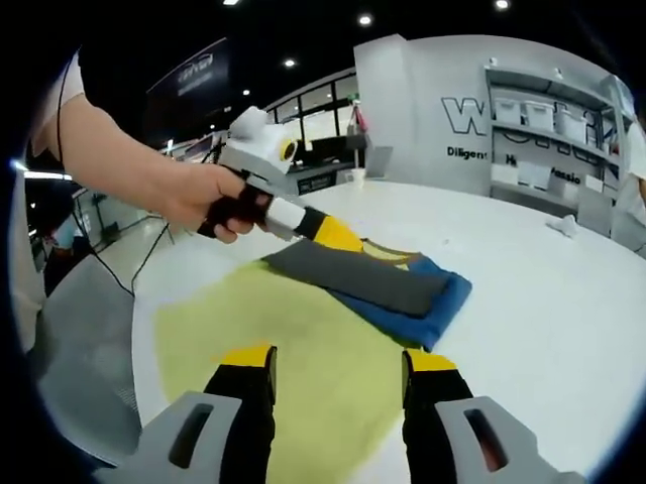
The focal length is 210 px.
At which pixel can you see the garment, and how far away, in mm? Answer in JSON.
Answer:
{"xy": [368, 280], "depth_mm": 320}

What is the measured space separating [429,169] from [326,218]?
2.635 m

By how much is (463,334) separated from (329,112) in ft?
14.337

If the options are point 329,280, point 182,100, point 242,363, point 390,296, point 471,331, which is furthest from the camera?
point 182,100

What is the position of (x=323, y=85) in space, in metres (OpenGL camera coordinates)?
(-0.230, 3.297, -3.266)

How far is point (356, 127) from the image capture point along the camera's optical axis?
2.417 metres

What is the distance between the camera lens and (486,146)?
5.739 feet

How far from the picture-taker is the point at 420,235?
46.0cm

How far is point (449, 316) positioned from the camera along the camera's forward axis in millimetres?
226

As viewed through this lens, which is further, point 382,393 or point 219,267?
point 219,267

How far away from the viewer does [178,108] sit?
559 mm

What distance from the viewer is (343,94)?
10.330 ft

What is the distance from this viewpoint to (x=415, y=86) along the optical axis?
189.7 cm

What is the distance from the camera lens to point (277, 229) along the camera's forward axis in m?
0.210

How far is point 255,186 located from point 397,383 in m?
0.235

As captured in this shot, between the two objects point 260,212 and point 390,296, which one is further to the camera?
point 390,296

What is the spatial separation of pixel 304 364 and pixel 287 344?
38mm

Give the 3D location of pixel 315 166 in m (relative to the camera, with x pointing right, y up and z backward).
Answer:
(-0.241, 1.047, -2.471)
